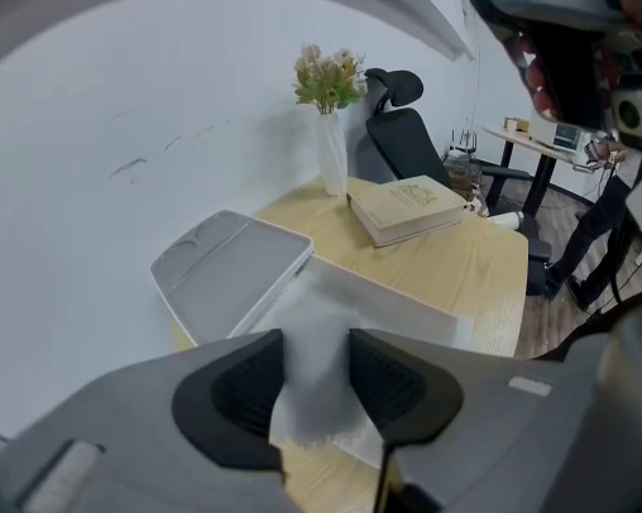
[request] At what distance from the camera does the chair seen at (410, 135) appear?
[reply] about 71.1 centimetres
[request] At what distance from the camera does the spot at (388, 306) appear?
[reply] about 23.8 centimetres
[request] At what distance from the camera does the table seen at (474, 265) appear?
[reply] about 30.0 centimetres
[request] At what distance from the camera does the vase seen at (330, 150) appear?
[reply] about 42.7 centimetres
